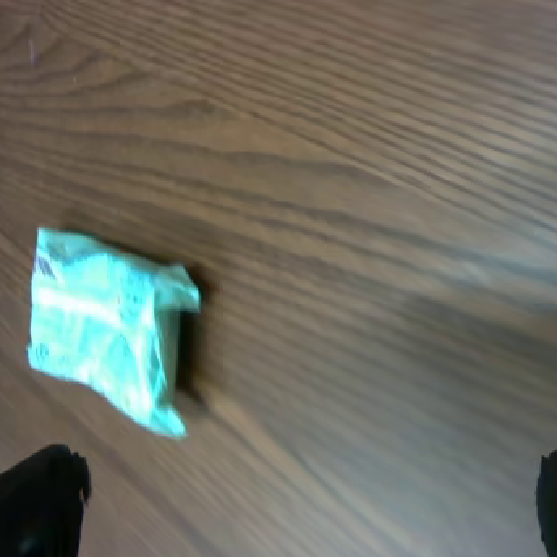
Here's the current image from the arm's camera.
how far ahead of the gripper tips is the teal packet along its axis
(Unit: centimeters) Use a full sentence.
Along where the gripper points, the separation between its tips and the teal packet is 14.2 centimetres.

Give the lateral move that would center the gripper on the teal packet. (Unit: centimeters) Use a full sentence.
With respect to the gripper tips, the lateral displacement of the teal packet is 9.7 centimetres to the left.

